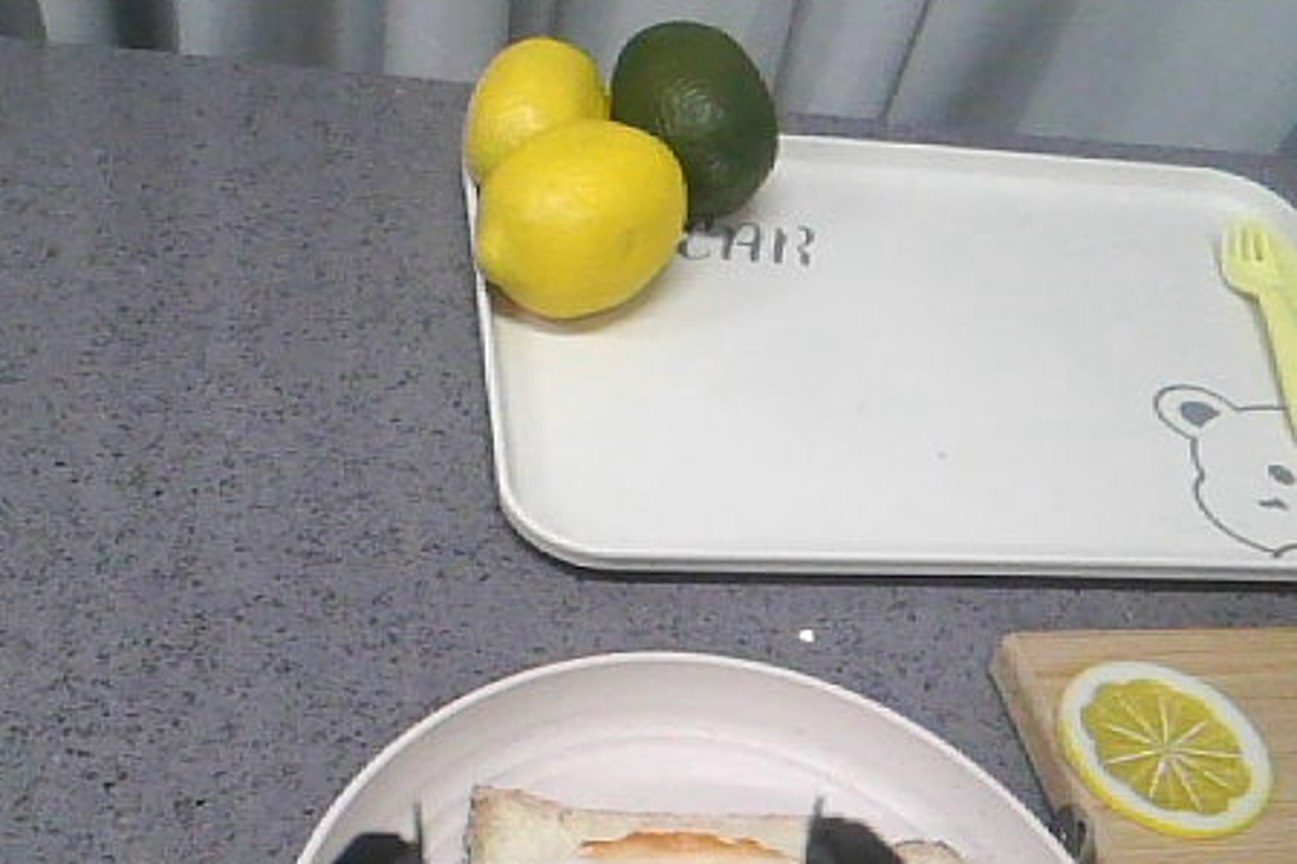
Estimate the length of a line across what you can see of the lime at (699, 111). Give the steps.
True size ≈ 7.5 cm
Edge pixels: (640, 32), (755, 187)
Apparent size = √((755 - 640)² + (187 - 32)²) = 193 px
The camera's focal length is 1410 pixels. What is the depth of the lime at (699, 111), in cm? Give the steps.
Depth = focal length · true size / apparent size = 1410 · 7.5 / 193 = 54.8 cm
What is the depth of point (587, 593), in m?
0.423
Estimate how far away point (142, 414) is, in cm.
45.0
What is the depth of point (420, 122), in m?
0.603
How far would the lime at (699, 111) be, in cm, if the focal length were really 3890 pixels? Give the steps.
Depth = focal length · true size / apparent size = 3890 · 7.5 / 193 = 151.2 cm
